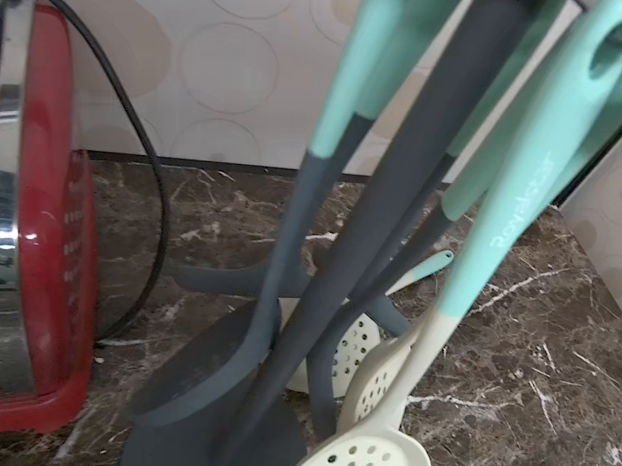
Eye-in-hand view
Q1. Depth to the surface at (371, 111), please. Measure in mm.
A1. about 162 mm

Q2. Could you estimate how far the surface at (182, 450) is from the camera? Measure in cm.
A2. about 40.2 cm

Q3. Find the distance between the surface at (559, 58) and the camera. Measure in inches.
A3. about 4.4 in

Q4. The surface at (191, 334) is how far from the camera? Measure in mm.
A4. about 471 mm

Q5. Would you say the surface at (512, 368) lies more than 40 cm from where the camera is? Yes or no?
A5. yes

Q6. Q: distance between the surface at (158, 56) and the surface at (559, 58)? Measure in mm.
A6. about 505 mm

